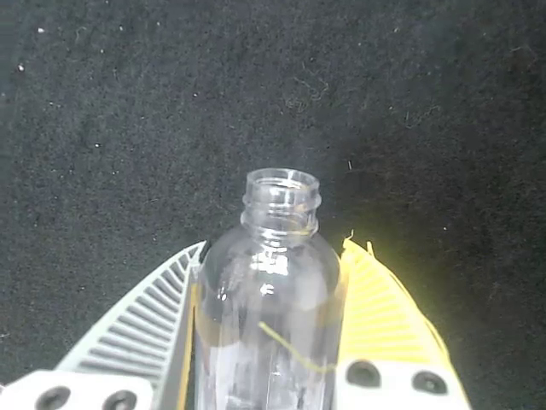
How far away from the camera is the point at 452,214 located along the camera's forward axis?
146 mm

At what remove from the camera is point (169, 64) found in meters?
0.143

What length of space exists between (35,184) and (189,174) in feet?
0.219

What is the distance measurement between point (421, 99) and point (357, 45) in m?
0.029

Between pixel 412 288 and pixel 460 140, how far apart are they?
6.0 cm

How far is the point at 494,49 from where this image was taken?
0.129 m

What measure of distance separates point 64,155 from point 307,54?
104 millimetres

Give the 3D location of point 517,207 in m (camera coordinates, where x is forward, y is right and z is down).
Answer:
(0.142, 0.093, 0.003)

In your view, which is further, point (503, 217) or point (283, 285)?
point (503, 217)

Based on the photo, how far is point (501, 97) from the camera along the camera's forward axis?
0.435 feet

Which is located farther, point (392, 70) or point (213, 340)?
point (392, 70)

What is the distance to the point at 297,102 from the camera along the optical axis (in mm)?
141

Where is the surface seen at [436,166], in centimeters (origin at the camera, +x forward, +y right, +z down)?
(14.2, 6.3, -1.3)

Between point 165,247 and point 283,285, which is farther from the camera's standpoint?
point 165,247

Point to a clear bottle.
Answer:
(274, 299)

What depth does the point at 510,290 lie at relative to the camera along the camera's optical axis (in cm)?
15.1

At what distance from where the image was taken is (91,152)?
0.156m

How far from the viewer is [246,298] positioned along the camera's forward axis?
0.312 ft
